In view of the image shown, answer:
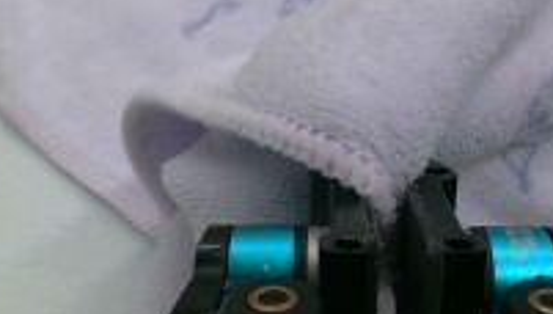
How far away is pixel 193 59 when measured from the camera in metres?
0.22

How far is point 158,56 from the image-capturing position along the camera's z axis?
220 mm

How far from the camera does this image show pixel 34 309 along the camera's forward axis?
0.541 ft

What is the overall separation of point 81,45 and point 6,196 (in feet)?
0.21

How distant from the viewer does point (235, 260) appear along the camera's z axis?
0.09 m

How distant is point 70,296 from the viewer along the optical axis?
167mm

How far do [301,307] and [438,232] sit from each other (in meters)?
0.02

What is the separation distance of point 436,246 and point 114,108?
0.15 meters

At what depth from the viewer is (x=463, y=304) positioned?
0.256 ft

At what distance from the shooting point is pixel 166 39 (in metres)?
0.23

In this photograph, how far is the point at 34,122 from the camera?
0.20 m

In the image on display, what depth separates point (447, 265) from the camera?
0.253ft

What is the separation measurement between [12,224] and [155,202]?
0.138 ft

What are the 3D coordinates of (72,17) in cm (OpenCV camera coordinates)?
(-7.6, -5.2, 23.1)

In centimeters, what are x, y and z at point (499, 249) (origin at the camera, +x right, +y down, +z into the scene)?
(3.1, 1.3, 8.1)

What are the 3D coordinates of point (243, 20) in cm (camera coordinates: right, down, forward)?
(-1.2, -5.2, 23.0)
